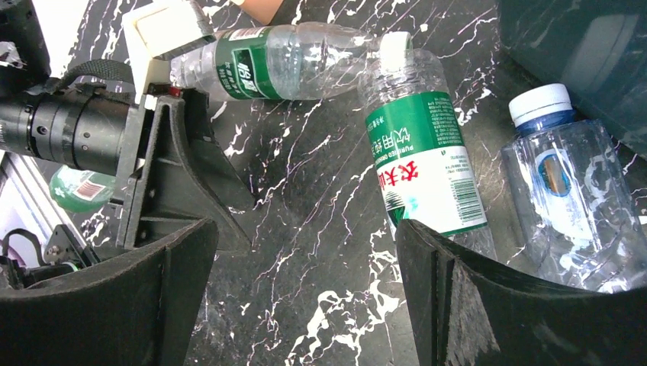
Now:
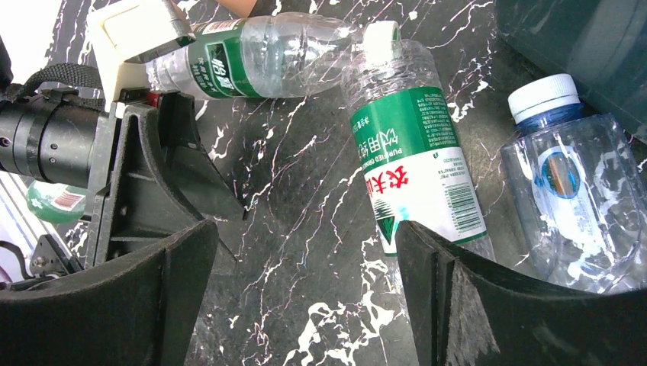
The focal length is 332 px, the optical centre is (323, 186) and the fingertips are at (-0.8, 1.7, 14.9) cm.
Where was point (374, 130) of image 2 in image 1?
[388, 129]
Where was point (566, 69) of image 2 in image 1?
[560, 80]
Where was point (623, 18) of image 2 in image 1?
[610, 37]
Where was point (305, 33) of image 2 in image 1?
[326, 42]
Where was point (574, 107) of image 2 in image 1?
[567, 113]
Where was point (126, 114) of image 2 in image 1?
[159, 104]
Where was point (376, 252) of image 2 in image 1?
[384, 244]
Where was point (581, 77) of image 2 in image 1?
[573, 87]
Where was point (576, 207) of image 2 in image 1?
[568, 204]
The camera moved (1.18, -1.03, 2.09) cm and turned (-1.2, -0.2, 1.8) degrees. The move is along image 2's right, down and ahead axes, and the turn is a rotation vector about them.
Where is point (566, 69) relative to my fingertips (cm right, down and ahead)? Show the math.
Same point in image 1: (560, 80)
Lens distortion: small
Corrected for the turn = (560, 80) rotated by (1.2, 0.2, -1.8) degrees = (560, 65)
Shift in x = 560 - 566 = -6 px, too small to triangulate
Depth by eye ≈ 18.6 cm
Right of the camera ≈ 13.8 cm
Down from the camera ≈ -6.6 cm
Offset = (right, down, depth) - fingertips = (13.8, -6.6, 18.6) - (-0.8, 1.7, 14.9) = (14.6, -8.3, 3.7) cm
Between the fingers? no
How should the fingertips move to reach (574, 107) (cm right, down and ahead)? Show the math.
Same point in image 1: (567, 113)
Lens distortion: small
Corrected for the turn = (567, 113) rotated by (1.2, 0.2, -1.8) degrees = (567, 98)
Shift in y = 98 - 107 = -9 px, too small to triangulate
Depth by eye ≈ 17.5 cm
Right of the camera ≈ 13.4 cm
Down from the camera ≈ -4.2 cm
Offset = (right, down, depth) - fingertips = (13.4, -4.2, 17.5) - (-0.8, 1.7, 14.9) = (14.2, -5.9, 2.6) cm
Between the fingers? no
